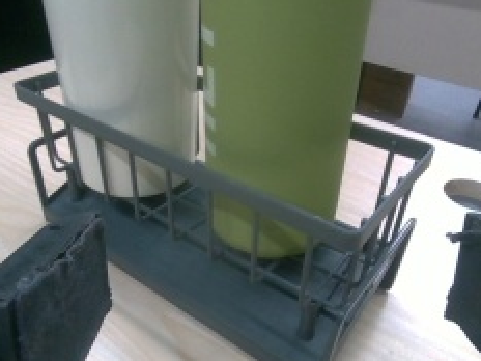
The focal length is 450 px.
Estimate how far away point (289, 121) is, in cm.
18.2
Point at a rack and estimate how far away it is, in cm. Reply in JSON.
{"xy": [283, 303], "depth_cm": 24.4}
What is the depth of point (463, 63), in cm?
148.5
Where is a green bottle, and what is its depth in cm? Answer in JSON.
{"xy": [285, 1], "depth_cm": 15.8}
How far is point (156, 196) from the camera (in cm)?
30.0
